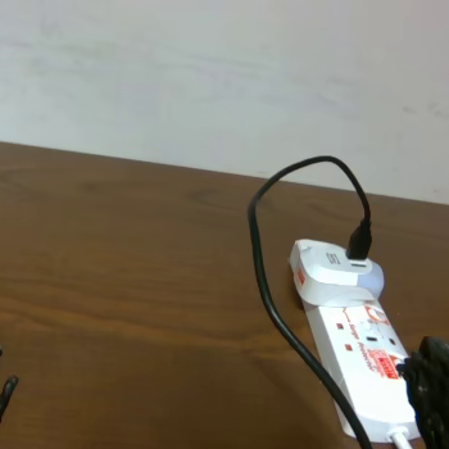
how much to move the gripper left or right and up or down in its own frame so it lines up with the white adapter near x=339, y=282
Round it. It's 12 cm right and 11 cm down.
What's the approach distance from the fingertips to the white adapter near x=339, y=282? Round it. Approximately 22 cm.
